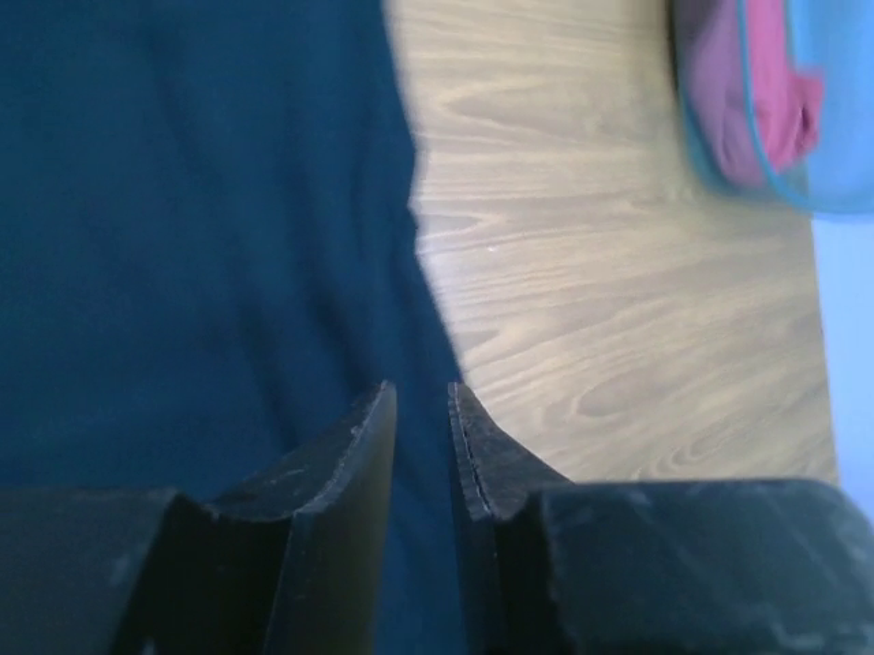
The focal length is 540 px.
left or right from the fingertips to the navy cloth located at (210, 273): Left.
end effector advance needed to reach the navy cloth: 10.0cm.
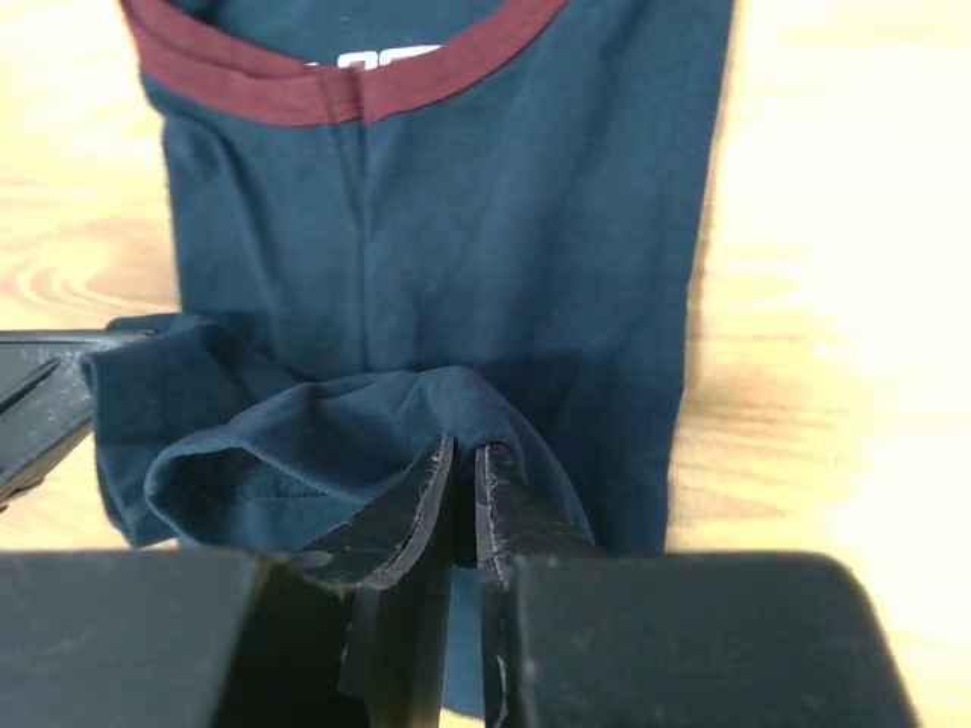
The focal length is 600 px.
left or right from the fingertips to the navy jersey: Left.
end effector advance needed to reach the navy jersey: 10.8cm.
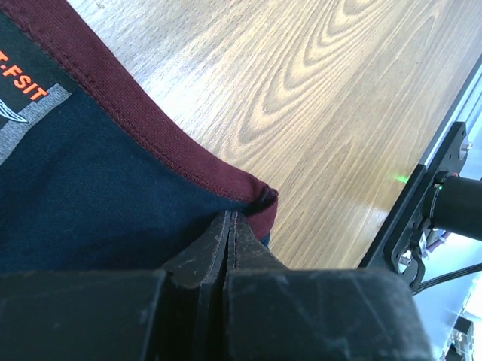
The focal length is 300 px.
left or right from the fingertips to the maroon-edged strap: Left.
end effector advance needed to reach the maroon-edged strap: 1.0cm.
